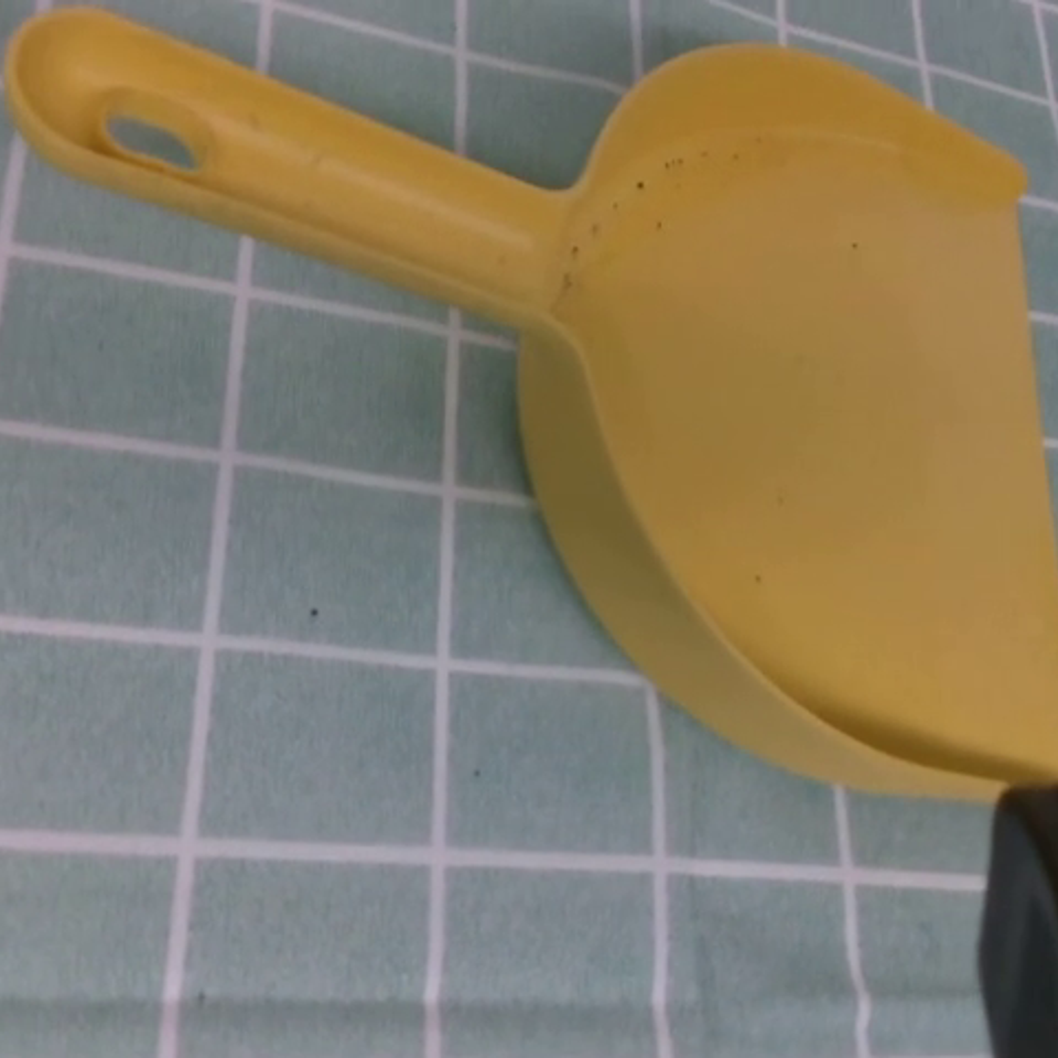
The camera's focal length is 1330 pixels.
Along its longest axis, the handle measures 111 mm.
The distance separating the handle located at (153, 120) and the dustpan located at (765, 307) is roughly 176 mm.
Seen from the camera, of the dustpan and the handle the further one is the dustpan.
